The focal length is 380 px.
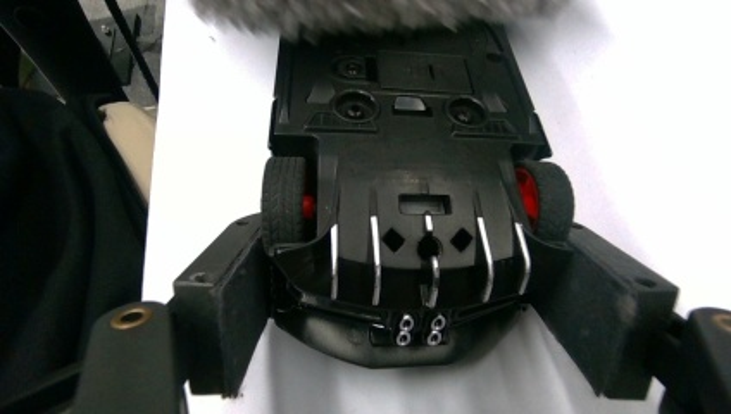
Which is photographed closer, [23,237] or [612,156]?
[612,156]

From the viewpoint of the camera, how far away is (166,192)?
0.419 feet

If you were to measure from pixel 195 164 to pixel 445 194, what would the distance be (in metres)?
0.094

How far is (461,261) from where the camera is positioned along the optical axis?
0.072 m

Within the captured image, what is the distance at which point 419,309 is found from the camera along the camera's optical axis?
7.4 cm

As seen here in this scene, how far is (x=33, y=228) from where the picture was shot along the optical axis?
19.6 centimetres

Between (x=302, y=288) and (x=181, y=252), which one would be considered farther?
(x=181, y=252)

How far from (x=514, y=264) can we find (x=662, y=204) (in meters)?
0.072

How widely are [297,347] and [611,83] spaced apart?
138 millimetres

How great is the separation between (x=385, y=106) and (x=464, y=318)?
52 millimetres

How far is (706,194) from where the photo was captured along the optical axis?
11.4cm

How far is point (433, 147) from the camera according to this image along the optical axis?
85mm

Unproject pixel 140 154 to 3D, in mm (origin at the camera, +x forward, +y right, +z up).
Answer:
(249, -150, 35)

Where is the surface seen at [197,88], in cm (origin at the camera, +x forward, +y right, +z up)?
(14.7, -6.6, 4.7)

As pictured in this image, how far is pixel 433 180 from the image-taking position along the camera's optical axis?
0.080 m

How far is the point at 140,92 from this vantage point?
1071mm

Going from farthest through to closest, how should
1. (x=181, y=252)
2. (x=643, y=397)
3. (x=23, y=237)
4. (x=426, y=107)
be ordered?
(x=23, y=237) → (x=181, y=252) → (x=426, y=107) → (x=643, y=397)

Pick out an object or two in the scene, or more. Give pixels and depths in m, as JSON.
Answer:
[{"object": "black toy car", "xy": [406, 147], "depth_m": 0.084}]
